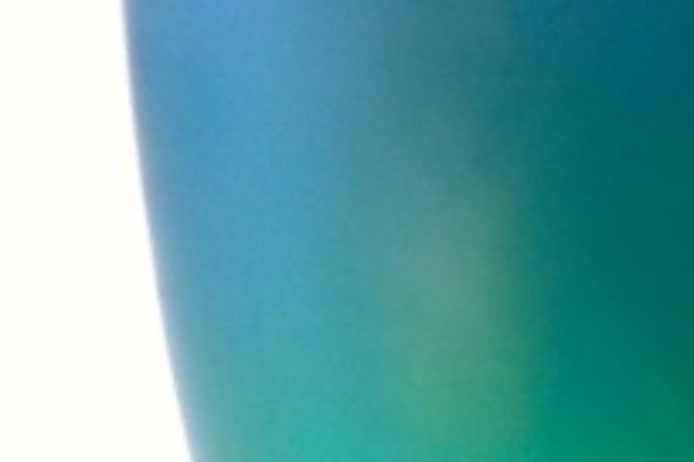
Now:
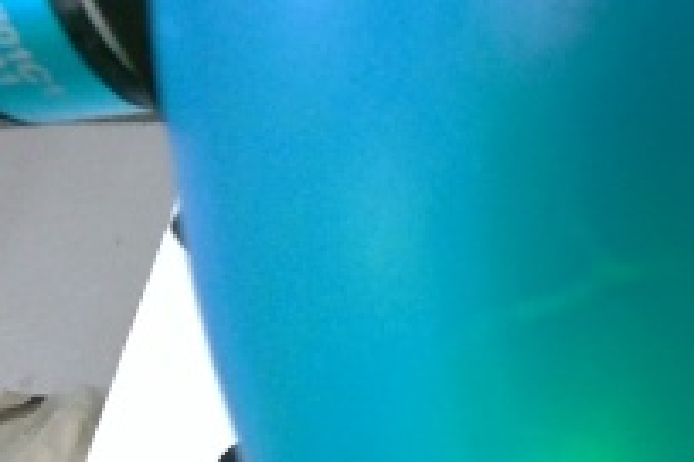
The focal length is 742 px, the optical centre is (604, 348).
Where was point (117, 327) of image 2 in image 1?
out of view
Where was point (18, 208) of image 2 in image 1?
out of view
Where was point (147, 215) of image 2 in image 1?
out of view
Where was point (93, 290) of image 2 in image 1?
out of view
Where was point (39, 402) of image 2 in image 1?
out of view
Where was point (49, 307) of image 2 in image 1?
out of view
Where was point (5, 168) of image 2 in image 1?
out of view
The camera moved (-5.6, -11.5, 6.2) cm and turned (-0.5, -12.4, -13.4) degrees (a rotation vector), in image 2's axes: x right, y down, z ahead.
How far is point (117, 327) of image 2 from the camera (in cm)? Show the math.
In image 1: out of view, so can't triangulate
Estimated depth: about 80.2 cm
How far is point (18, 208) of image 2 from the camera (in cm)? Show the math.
In image 1: out of view, so can't triangulate
Estimated depth: about 88.6 cm
